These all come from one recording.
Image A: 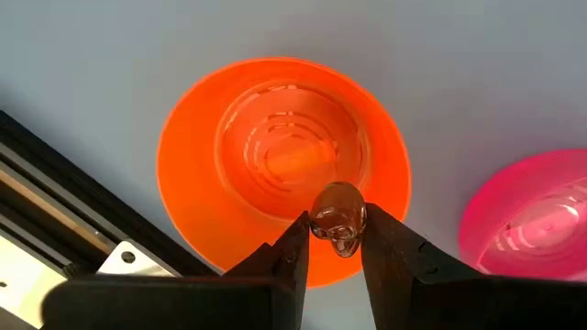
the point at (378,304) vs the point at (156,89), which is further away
the point at (156,89)
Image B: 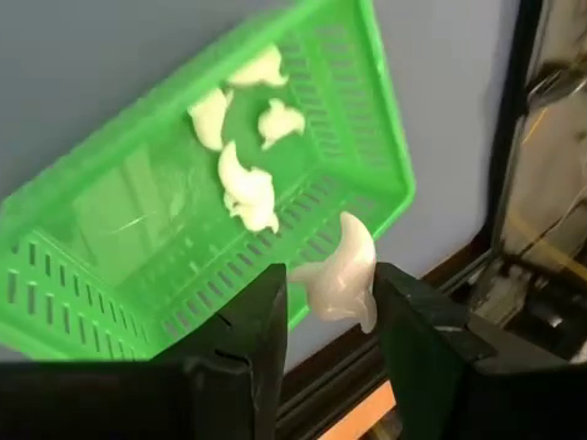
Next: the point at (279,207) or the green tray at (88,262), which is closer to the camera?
the green tray at (88,262)
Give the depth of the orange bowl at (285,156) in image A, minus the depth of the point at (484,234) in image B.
-217 mm
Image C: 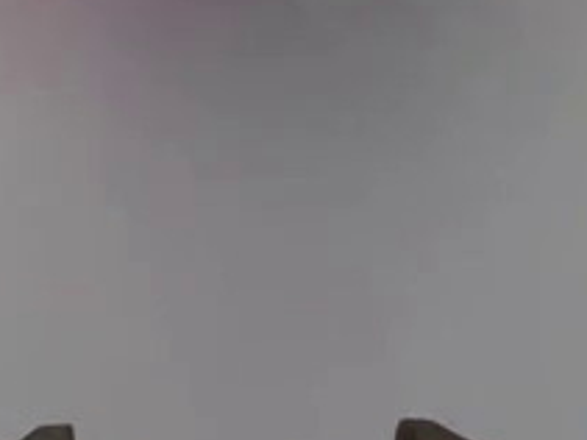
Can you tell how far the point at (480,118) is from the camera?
~268 mm
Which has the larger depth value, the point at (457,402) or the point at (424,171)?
the point at (424,171)
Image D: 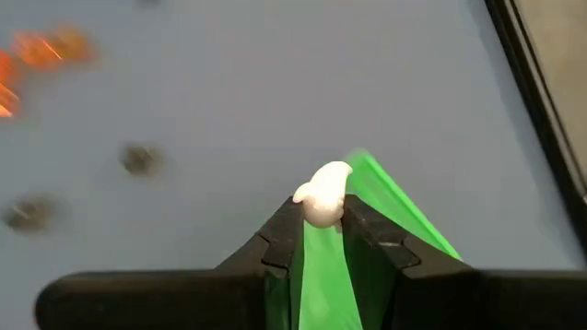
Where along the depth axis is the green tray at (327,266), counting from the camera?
~245 mm
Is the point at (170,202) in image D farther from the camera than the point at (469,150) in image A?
yes
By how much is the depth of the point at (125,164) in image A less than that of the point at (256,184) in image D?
36 mm
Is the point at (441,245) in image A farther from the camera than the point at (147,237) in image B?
yes
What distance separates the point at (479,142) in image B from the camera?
~336 mm
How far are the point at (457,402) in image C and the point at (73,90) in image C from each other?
~138 mm
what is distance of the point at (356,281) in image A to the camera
~229 mm
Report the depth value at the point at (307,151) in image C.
~258 mm
